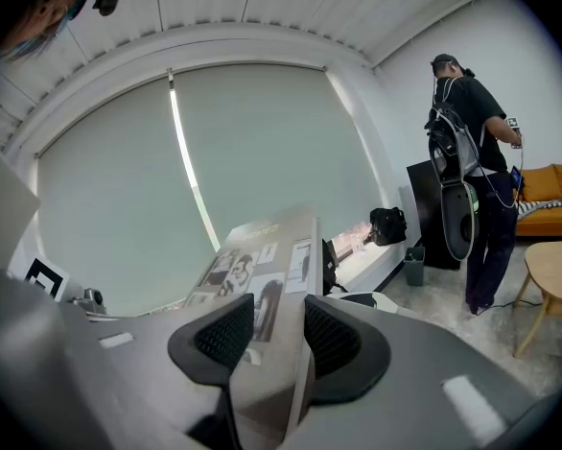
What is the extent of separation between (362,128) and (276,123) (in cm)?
103.7

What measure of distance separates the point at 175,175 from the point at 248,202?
53.7cm

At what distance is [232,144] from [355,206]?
120.3 cm

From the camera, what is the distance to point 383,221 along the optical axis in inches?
50.06

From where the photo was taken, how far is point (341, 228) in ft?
4.10

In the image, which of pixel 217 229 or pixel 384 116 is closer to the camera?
pixel 217 229

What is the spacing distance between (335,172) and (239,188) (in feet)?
2.83

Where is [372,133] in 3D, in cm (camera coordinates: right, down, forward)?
(100.5, -99.1, 128.0)

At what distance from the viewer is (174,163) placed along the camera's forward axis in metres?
0.80

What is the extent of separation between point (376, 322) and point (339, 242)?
1.47 m

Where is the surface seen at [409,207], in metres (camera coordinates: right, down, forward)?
(1.479, -0.193, 1.361)

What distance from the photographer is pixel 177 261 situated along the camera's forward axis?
811 mm

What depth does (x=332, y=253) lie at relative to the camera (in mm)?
1195

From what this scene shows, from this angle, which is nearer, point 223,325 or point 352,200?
point 223,325

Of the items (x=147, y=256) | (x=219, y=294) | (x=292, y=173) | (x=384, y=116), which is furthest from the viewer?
(x=384, y=116)

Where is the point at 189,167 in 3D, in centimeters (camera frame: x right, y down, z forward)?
(-60.9, -38.1, 83.3)

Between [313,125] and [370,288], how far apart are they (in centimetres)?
154.7

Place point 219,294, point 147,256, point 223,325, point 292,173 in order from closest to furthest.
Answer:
1. point 223,325
2. point 219,294
3. point 147,256
4. point 292,173

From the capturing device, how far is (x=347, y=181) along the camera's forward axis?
1289 mm

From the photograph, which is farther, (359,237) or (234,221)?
(359,237)

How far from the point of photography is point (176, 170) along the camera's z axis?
31.72 inches

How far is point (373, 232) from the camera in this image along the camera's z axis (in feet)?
4.36

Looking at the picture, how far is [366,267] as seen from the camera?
107.5cm
